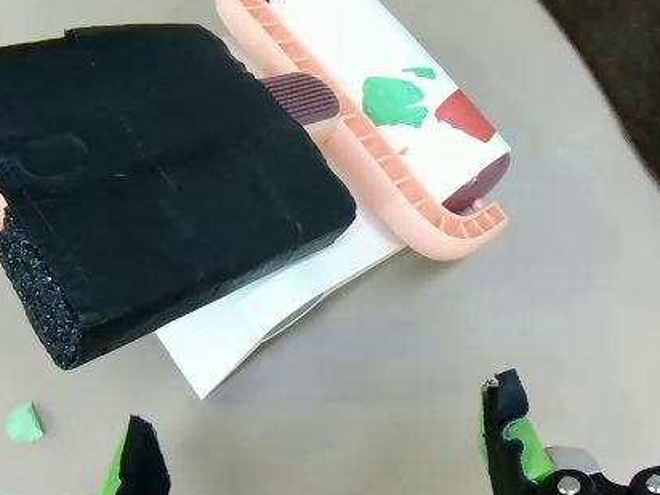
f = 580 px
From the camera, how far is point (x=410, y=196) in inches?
7.1
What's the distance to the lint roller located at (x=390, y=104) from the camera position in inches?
7.6
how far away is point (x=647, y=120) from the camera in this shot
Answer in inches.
9.2
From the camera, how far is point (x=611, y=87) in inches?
9.4
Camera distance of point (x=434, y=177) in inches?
7.4
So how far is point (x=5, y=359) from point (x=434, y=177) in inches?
8.6
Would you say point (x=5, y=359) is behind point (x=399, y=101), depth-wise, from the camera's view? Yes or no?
yes
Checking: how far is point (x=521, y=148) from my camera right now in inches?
9.7
